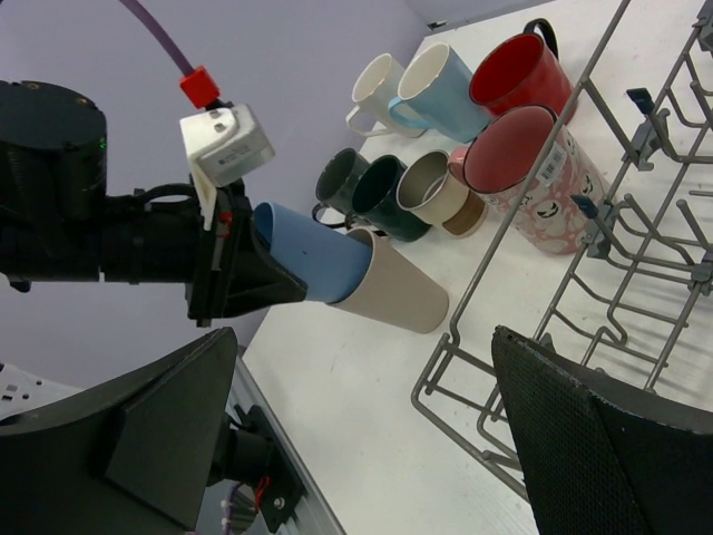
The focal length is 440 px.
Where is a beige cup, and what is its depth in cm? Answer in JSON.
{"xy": [397, 294], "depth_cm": 43.6}
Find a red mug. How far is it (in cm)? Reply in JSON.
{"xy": [533, 73], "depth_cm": 42.3}
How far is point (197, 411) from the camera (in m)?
0.12
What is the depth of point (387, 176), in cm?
58.5
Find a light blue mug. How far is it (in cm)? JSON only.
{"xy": [435, 84], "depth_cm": 50.7}
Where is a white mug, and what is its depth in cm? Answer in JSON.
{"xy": [377, 84], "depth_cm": 63.1}
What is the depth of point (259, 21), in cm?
71.5
